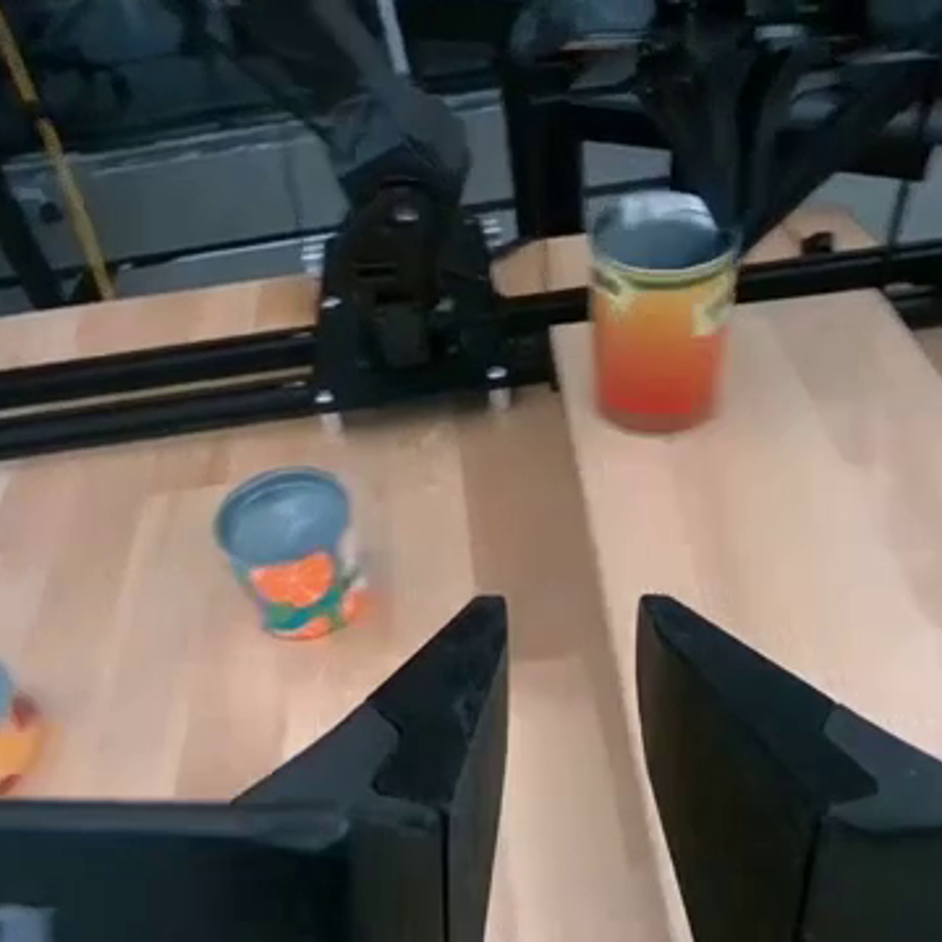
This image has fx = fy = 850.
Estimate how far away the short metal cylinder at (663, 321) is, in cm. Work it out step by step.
Actual size: about 11.3 cm
Edges: (663, 192), (663, 430)
Apparent size = 430 - 192 = 238 px
Depth = focal length * actual size / apparent size = 850 * 11.3 / 238 = 40.4 cm
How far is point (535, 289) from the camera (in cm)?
60.4
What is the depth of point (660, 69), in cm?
35.4
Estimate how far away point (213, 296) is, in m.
0.649
